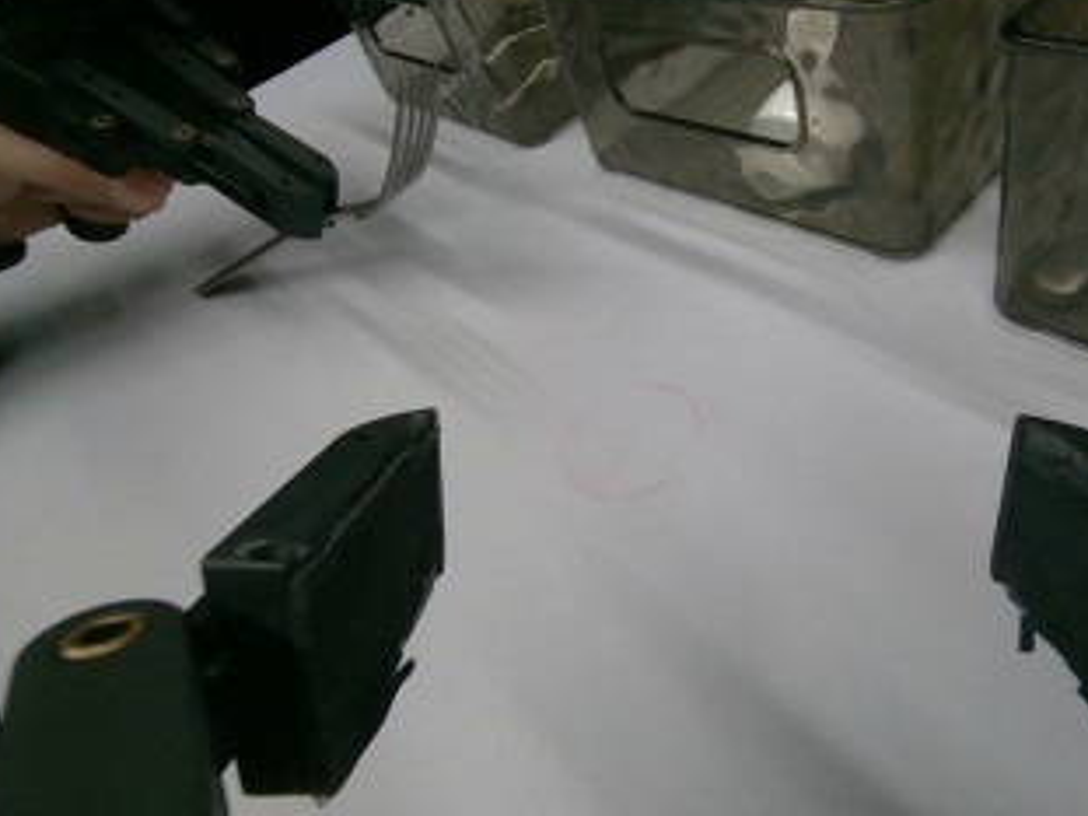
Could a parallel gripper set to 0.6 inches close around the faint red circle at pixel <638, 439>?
no

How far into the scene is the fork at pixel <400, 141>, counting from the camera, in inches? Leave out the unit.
14.9

